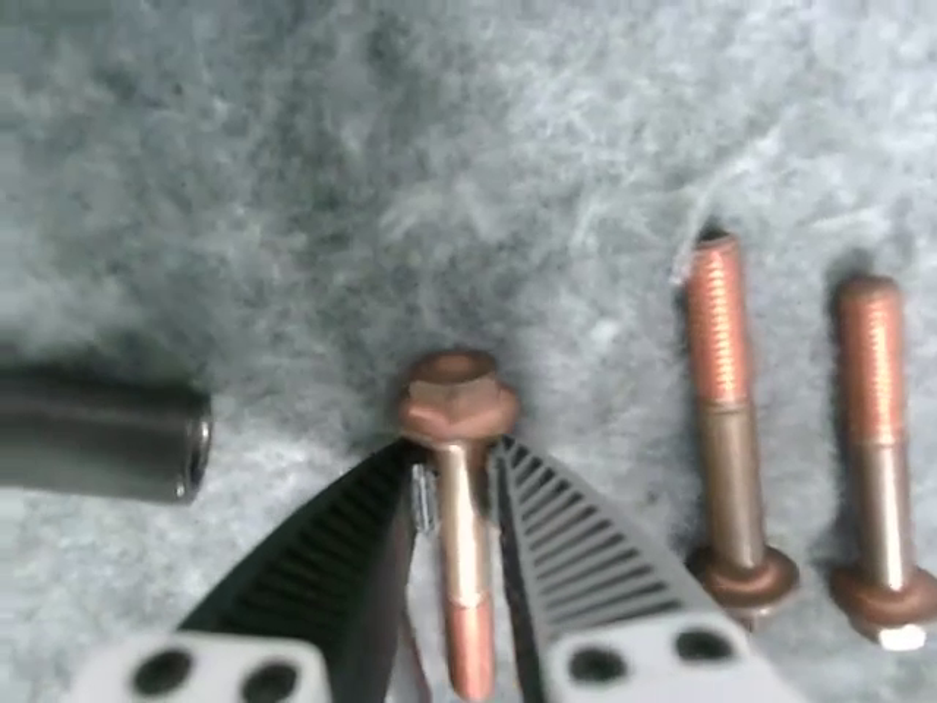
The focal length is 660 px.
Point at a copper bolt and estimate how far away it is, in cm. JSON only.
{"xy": [461, 513], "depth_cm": 11.8}
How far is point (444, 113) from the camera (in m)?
0.102
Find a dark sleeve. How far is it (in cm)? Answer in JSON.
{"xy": [103, 434], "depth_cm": 10.9}
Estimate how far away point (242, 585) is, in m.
0.088
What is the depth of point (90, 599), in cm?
12.8
